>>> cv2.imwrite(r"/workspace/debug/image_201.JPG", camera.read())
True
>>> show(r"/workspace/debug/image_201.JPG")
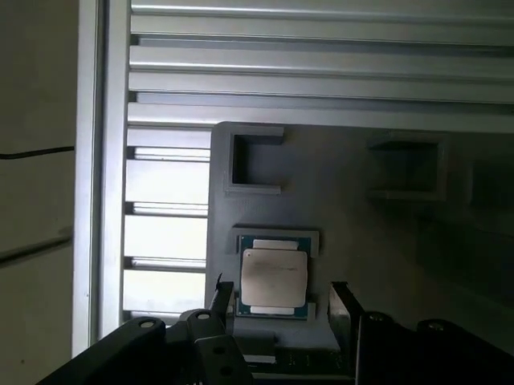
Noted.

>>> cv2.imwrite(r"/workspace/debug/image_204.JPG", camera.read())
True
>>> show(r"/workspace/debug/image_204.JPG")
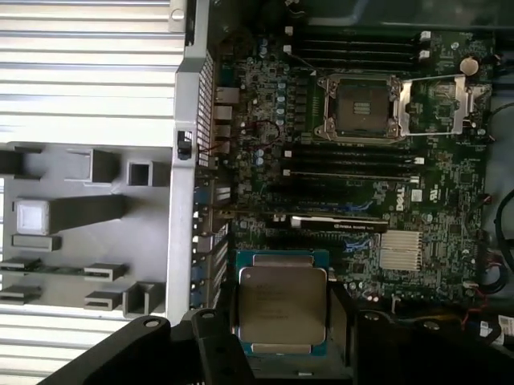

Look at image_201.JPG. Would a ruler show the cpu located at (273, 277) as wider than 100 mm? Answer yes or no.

No.

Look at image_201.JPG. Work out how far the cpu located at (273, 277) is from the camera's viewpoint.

204 mm, roughly.

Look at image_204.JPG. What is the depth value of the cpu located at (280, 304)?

Looks like 156 mm.

